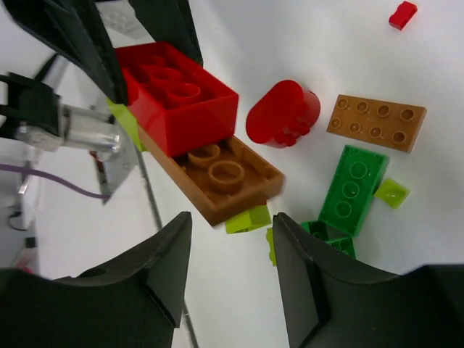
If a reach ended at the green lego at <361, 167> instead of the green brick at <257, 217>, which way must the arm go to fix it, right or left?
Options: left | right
left

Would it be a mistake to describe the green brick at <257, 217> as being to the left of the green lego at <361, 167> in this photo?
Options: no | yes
no

